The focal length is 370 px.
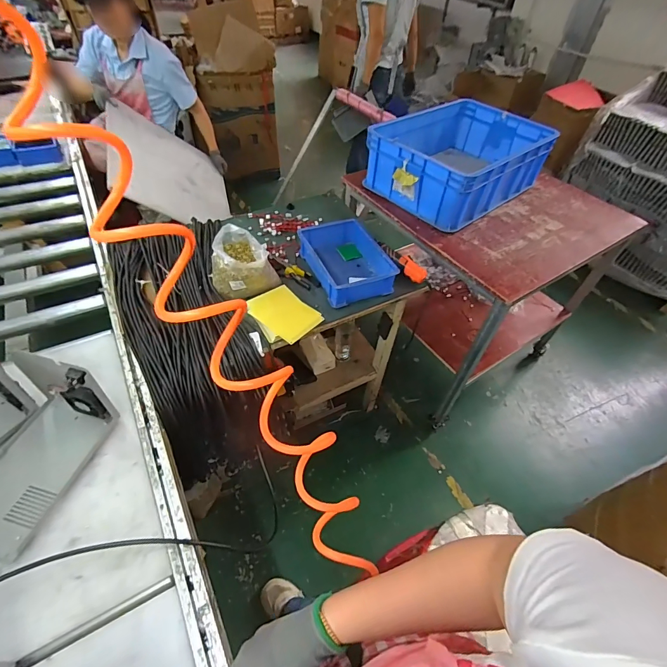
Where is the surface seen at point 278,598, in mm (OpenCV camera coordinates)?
(-170, 813, 1146)

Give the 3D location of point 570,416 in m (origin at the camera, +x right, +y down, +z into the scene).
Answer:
(1.138, 0.400, 1.793)

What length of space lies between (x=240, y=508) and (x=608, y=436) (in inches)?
65.12

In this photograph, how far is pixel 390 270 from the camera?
3.543ft

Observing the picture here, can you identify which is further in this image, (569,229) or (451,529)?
(569,229)

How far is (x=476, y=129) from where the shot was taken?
1.533m

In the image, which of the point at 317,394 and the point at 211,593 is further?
the point at 317,394

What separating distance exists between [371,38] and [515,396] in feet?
6.680

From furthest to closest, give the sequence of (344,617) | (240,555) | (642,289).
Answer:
(642,289), (240,555), (344,617)

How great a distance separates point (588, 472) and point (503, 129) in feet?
4.916

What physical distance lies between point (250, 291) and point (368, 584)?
794 mm

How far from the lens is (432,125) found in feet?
4.785

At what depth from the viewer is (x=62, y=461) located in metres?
0.715

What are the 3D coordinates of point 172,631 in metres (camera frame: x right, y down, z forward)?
(-0.242, 0.449, 0.564)

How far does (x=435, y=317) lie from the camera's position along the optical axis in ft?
5.196

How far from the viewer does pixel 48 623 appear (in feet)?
1.859

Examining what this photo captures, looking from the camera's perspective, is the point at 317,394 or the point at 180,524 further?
the point at 317,394

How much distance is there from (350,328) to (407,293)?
30.2 cm

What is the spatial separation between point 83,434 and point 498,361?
1318mm

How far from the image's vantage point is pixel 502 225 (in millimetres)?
1293

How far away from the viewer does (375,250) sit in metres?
1.146

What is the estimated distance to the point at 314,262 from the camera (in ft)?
3.587

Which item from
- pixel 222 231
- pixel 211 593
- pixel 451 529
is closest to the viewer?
pixel 211 593
